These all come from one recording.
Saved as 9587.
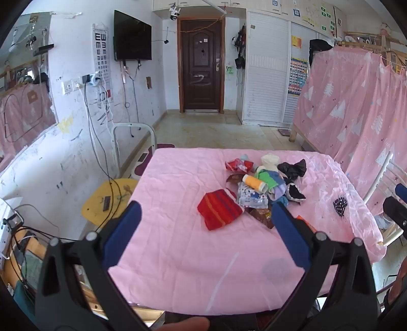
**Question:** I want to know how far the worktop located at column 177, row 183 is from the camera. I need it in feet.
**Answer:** 1.1

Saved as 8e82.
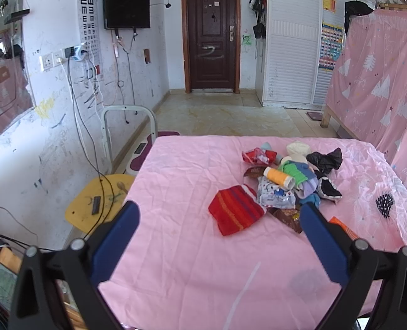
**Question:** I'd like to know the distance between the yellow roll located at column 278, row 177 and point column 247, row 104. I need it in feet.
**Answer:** 8.4

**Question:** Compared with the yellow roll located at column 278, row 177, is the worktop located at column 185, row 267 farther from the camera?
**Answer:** no

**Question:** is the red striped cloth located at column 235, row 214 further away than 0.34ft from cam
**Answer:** yes

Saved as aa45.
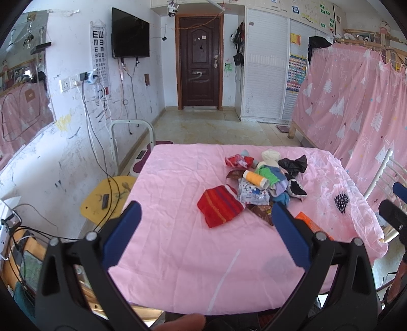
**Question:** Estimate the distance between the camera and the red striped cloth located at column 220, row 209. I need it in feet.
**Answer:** 0.8

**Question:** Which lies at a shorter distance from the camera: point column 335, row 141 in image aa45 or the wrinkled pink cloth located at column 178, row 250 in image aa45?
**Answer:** wrinkled pink cloth located at column 178, row 250 in image aa45

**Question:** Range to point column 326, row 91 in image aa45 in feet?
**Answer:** 4.1

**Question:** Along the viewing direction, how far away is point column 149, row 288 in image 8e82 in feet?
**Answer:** 0.6

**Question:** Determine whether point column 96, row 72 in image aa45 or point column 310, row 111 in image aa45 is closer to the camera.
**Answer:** point column 96, row 72 in image aa45

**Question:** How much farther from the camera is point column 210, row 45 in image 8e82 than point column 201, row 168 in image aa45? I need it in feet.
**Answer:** 7.4

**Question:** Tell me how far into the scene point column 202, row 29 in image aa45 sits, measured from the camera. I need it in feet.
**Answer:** 7.1

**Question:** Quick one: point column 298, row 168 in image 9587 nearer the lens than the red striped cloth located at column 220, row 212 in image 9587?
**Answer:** no

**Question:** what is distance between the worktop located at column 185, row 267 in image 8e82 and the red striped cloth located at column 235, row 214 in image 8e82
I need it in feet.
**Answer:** 0.3

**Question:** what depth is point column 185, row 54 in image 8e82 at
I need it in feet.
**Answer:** 8.8

